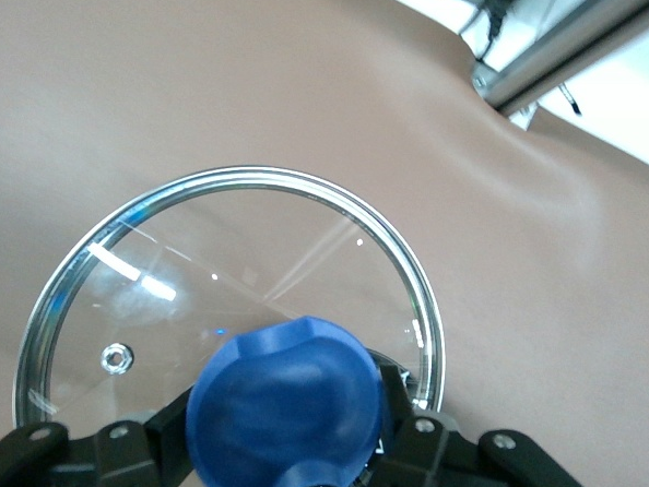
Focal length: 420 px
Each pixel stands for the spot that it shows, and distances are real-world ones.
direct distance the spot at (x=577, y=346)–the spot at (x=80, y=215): 19.9 in
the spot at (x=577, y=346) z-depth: 17.4 in
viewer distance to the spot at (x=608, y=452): 17.1 in
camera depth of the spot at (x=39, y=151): 14.8 in
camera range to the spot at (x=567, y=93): 18.0 in
